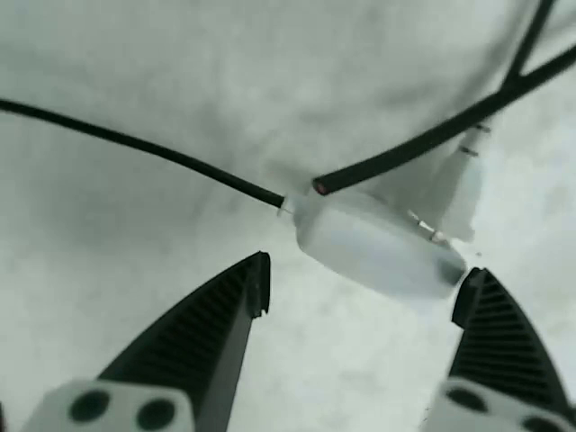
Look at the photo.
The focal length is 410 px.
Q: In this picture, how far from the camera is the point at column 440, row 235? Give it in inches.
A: 5.4 in
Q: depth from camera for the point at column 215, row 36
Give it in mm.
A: 129 mm
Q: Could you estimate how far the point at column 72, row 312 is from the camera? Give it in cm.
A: 18.1 cm
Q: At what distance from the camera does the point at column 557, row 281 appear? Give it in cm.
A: 16.6 cm
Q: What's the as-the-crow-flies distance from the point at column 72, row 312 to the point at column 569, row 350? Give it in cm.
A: 22.1 cm
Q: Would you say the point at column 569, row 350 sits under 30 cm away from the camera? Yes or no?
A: yes
